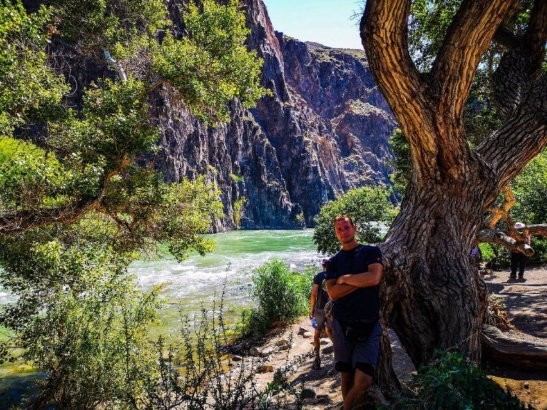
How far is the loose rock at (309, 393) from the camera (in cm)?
422.3
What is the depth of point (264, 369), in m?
6.293
